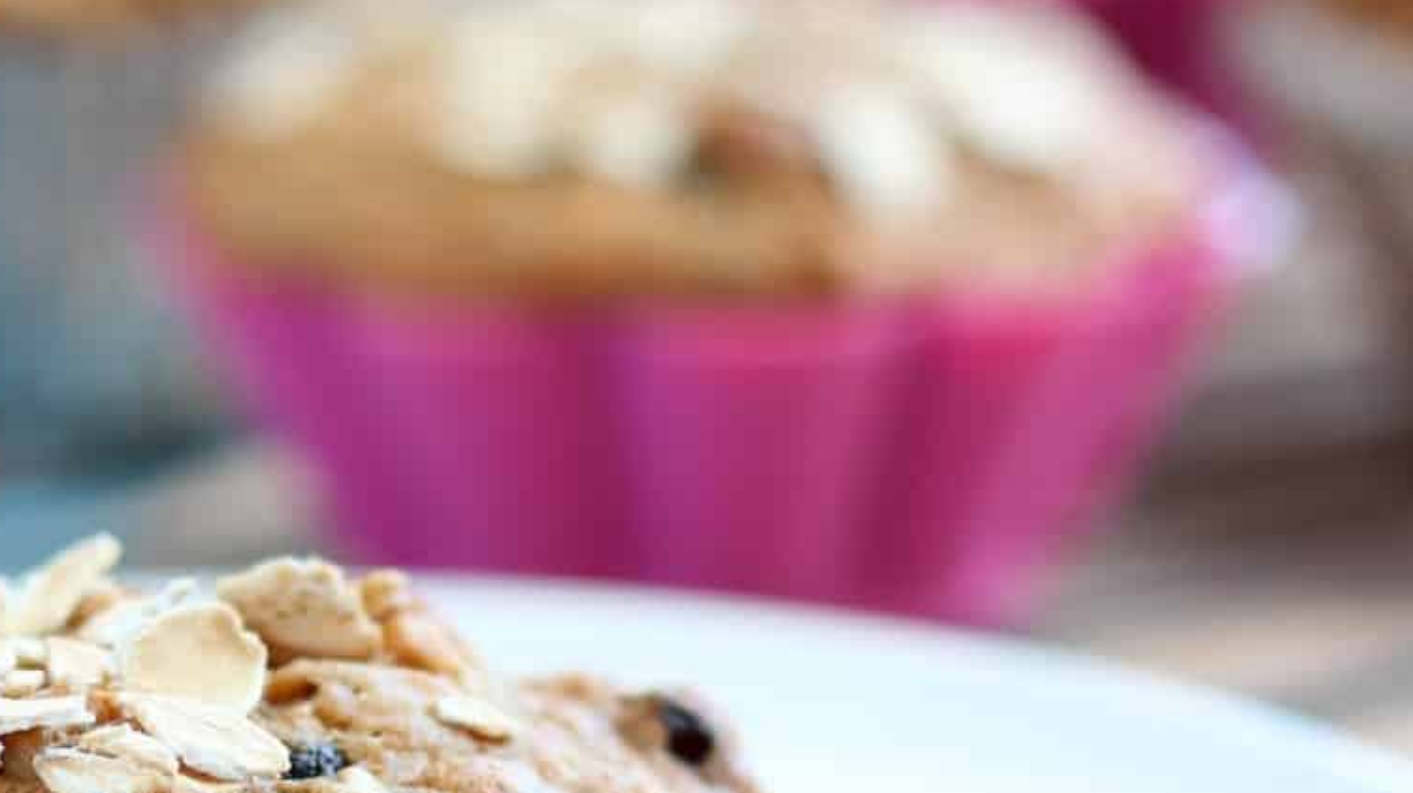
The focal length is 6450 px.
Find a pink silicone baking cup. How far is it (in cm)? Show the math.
Pixel: (739, 419)
Edges: (272, 426), (1169, 396)
Size in pixels = √((1169 − 272)² + (426 − 396)²) = 898 px
True size ≈ 6.4 cm
Depth = focal length × true size / size in pixels = 6450 × 6.4 / 898 = 46.0 cm
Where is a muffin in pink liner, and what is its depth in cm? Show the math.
Pixel: (713, 272)
Edges: (178, 234), (1218, 302)
Size in pixels = √((1218 − 178)² + (302 − 234)²) = 1042 px
True size ≈ 7.5 cm
Depth = focal length × true size / size in pixels = 6450 × 7.5 / 1042 = 46.4 cm
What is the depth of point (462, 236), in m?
0.462
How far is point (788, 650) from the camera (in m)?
0.364
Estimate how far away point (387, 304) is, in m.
0.463
